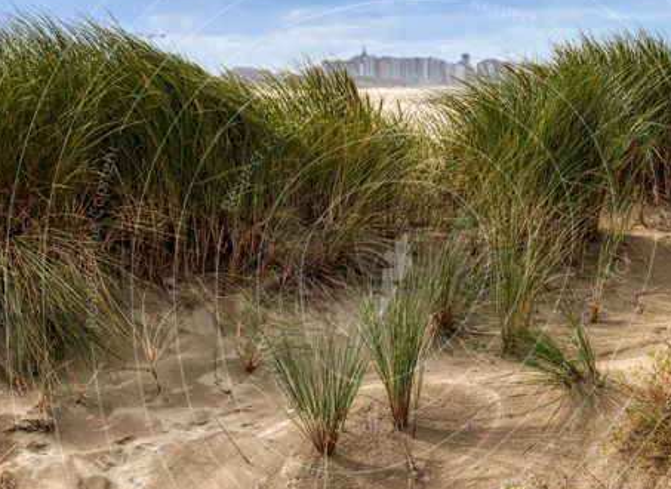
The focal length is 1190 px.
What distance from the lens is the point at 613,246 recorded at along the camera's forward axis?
648cm

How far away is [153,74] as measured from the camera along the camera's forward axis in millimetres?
6127

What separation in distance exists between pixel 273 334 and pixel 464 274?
1.01 metres

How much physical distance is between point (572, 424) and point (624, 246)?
8.93 ft

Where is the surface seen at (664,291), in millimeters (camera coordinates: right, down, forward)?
(1849, 260, 6617)

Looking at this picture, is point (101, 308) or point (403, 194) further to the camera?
point (403, 194)

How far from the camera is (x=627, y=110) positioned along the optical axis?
696cm

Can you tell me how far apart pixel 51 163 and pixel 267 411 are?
1.65 metres

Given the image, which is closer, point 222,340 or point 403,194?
point 222,340

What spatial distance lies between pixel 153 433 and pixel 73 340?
0.67m

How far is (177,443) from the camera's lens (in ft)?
15.9

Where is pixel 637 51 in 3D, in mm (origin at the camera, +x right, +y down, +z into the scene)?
(2088, -1335, 8231)

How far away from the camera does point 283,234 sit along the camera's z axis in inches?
240

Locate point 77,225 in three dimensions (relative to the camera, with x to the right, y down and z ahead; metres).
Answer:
(-1.21, -0.08, 5.69)

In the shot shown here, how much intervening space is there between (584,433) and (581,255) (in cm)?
230

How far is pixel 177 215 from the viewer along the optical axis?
19.5 ft

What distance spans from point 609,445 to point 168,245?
8.44 ft

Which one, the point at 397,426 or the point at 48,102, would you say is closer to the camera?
the point at 397,426

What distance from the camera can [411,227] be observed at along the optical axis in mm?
6646

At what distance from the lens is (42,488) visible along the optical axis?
15.1 ft

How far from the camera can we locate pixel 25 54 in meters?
6.21
